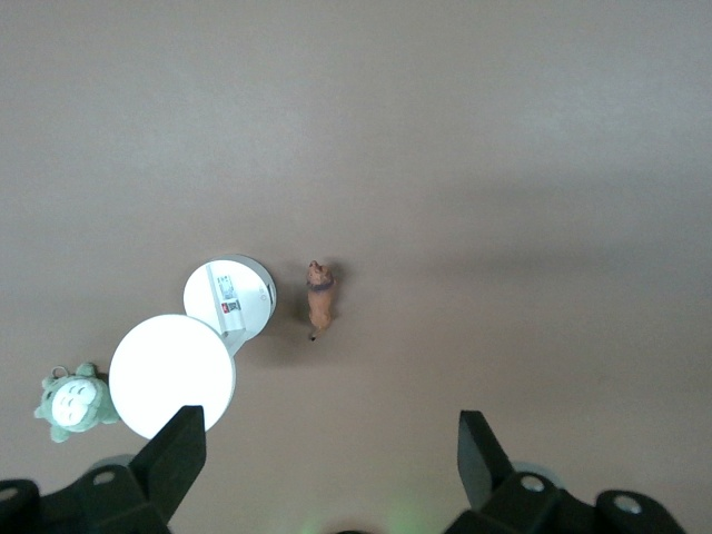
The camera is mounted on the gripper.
the surface at <611, 129> range from camera (centimetres): 54
lens-to-surface at <401, 309> distance (centimetres): 61
the surface at <670, 83> / the surface at <401, 309> distance (centimetres): 44
the surface at <157, 387> distance from lens (centimetres): 40
farther from viewpoint the surface at <200, 124> vs the surface at <455, 457>: surface at <455, 457>
